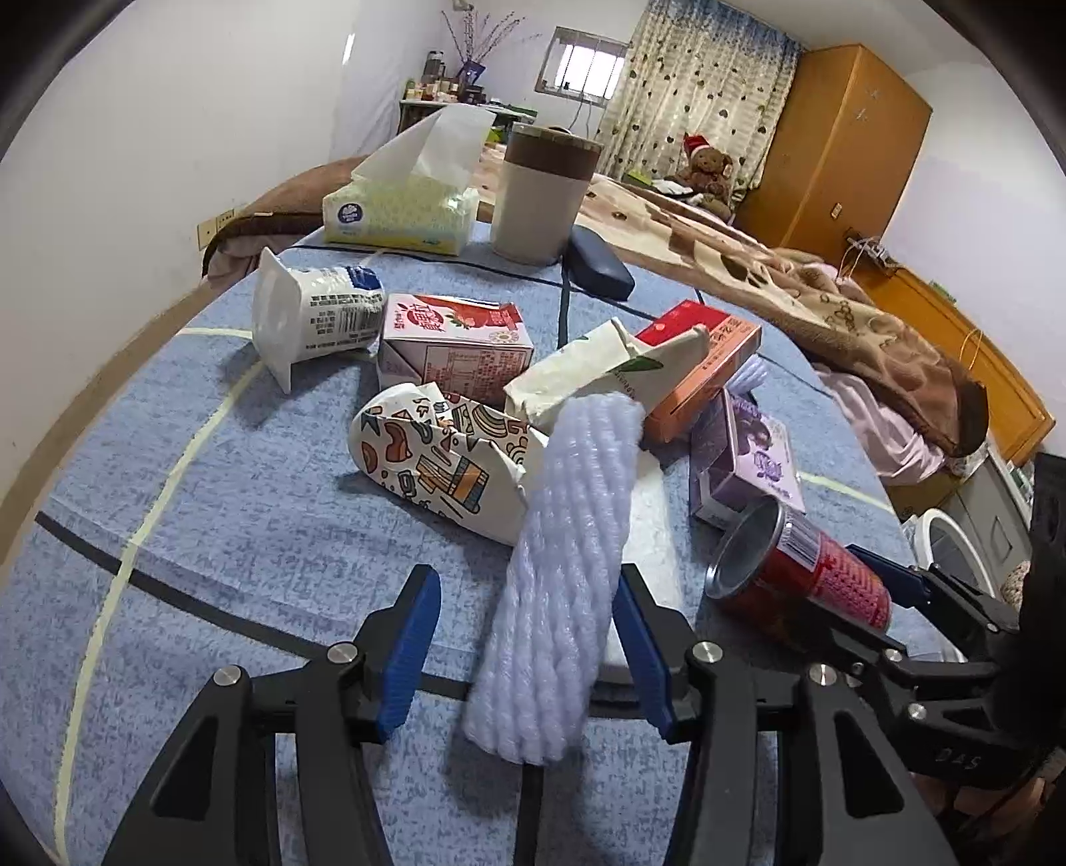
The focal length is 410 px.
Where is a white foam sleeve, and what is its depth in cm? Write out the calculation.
Pixel: (566, 572)
Endpoints: (510, 560), (615, 592)
Size in pixels = sqrt((615 - 510)^2 + (592 - 560)^2) = 110 px
True size: about 2.8 cm
Distance from the camera = focal length * true size / size in pixels = 410 * 2.8 / 110 = 10.4 cm
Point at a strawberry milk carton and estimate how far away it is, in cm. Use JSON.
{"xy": [452, 352], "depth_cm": 17.3}
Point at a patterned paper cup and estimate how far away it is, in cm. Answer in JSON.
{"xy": [432, 459], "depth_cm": 14.5}
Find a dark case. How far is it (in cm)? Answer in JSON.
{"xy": [600, 260], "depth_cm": 33.6}
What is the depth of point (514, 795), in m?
0.09
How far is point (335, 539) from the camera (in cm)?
13.4
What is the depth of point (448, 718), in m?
0.11
